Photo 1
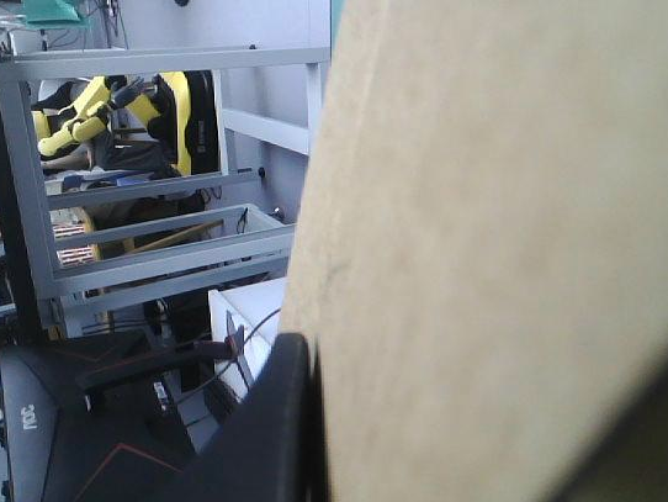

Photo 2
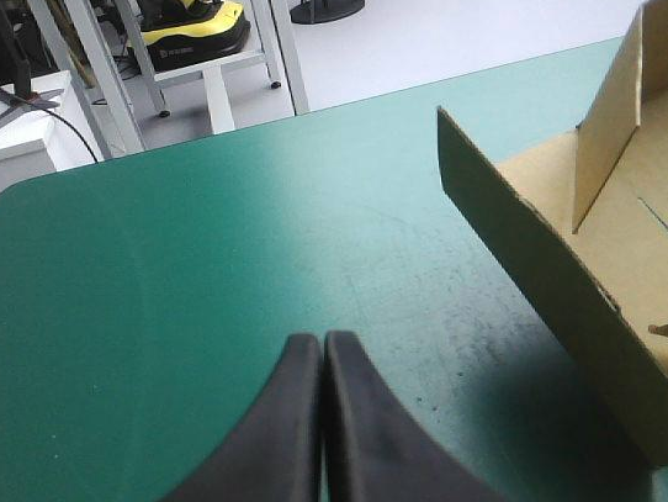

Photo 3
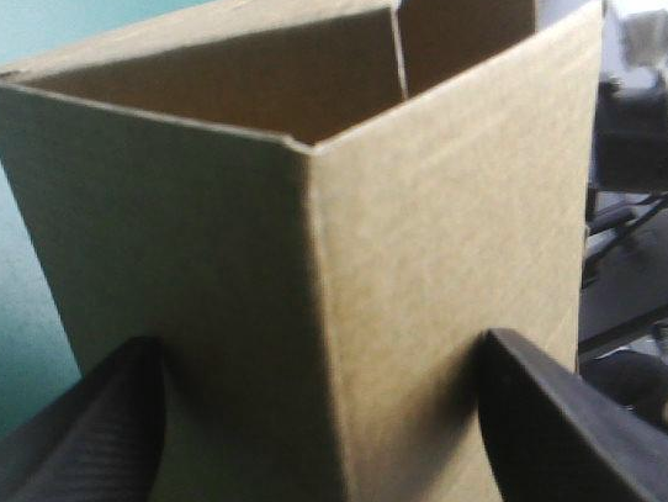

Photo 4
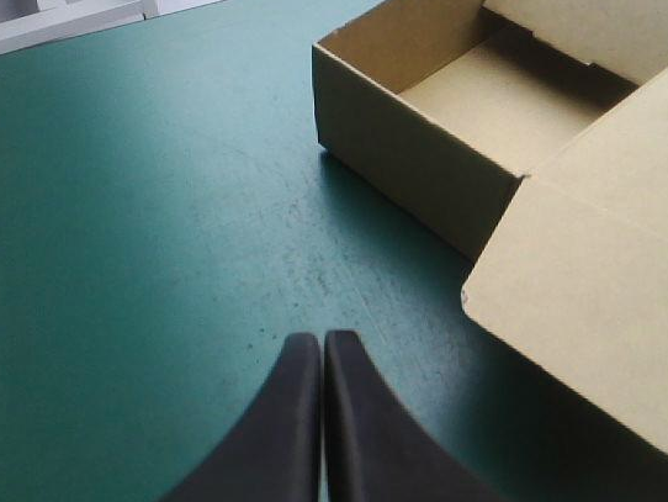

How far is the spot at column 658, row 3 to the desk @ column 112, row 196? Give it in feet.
1.4
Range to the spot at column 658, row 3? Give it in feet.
1.5
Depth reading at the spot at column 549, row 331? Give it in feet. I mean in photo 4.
0.9
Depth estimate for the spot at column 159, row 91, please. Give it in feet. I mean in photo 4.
1.8
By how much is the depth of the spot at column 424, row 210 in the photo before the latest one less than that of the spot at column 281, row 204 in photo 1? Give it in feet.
8.2
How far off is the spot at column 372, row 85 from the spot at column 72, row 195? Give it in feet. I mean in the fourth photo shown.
0.8
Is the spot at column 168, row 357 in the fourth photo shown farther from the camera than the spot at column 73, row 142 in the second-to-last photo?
yes
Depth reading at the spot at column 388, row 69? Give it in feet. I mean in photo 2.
8.8
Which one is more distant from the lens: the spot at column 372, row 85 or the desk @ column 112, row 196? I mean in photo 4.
desk @ column 112, row 196
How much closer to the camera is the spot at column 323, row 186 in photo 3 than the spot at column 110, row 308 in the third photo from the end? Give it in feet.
1.2
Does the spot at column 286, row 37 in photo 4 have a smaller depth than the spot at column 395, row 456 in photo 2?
no
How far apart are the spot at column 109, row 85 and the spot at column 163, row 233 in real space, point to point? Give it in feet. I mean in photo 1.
3.4
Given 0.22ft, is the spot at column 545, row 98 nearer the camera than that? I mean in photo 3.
no
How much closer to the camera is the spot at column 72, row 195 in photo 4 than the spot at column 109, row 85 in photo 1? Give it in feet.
9.1
